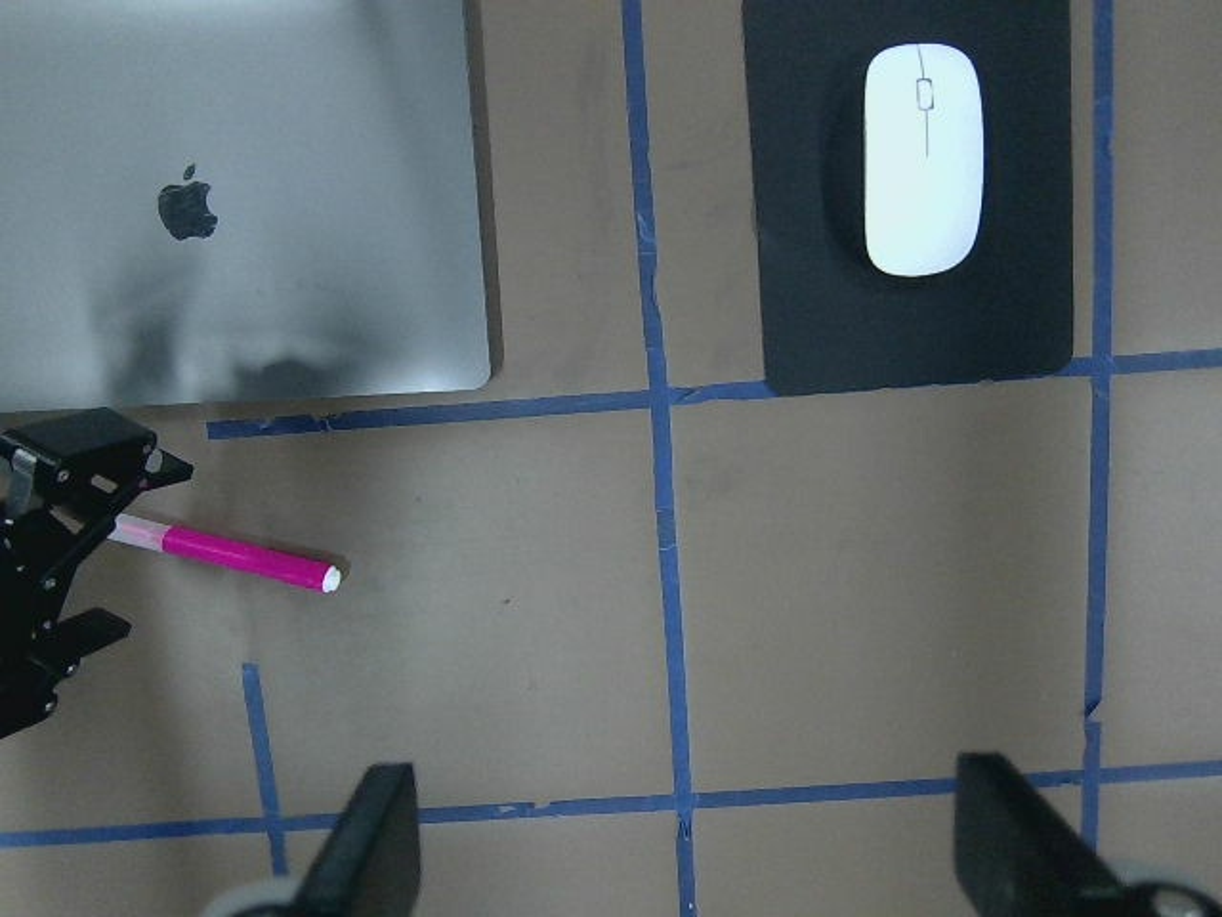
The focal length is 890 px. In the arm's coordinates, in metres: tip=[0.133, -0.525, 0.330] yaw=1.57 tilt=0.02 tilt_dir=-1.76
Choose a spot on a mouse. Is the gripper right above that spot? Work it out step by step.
Mouse: pixel (923, 86)
Going straight down, the gripper lands at: (652, 498)
Gap right in the picture: about 0.136 m
Gap up in the picture: about 0.205 m
Picture right, in the arm's axes = (cos(yaw), sin(yaw)) = (cos(1.57), sin(1.57)) = (0.001, 1.000)
Picture up, in the arm's axes = (-sin(yaw), cos(yaw)) = (-1.000, 0.001)
Move = gap right * picture right + gap up * picture up = 0.136 * (0.001, 1.000) + 0.205 * (-1.000, 0.001) = (-0.205, 0.136) m
New position = tip + move = (0.133, -0.525) + (-0.205, 0.136) = (-0.072, -0.389) m
Distance to move = sqrt((-0.205)^2 + 0.136^2) = 0.246 m
Lined up (within 0.02 m)? 0.246 >= 0.02, so no
